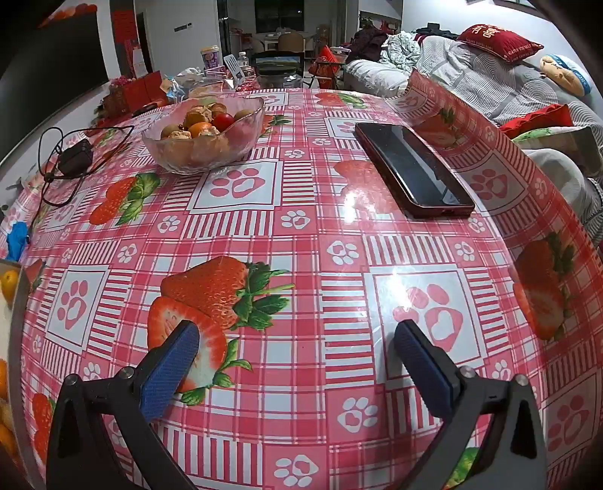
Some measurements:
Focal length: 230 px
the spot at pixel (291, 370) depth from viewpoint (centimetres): 10.3
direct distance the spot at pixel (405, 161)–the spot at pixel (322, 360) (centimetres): 19.4
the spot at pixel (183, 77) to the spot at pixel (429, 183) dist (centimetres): 91.7
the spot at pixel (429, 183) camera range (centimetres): 17.5
